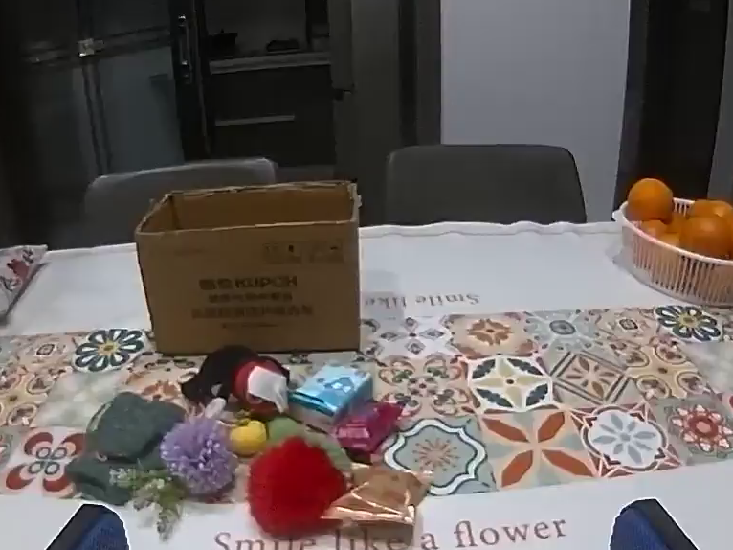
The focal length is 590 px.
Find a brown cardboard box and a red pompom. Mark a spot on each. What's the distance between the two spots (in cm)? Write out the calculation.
Brown cardboard box: pixel (259, 266), depth: about 58.6 cm
Red pompom: pixel (291, 487), depth: about 41.7 cm
Offset across the image: about 18.7 cm
Depth offset = 58.6 - 41.7 = 16.9 cm
Total distance = sqrt(offset across the image^2 + depth offset^2) = sqrt(18.7^2 + 16.9^2) = 25.2 cm
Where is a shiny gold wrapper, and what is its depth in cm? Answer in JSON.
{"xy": [387, 495], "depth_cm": 42.8}
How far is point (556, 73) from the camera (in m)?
1.570
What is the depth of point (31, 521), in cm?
43.4
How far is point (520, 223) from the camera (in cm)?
95.7
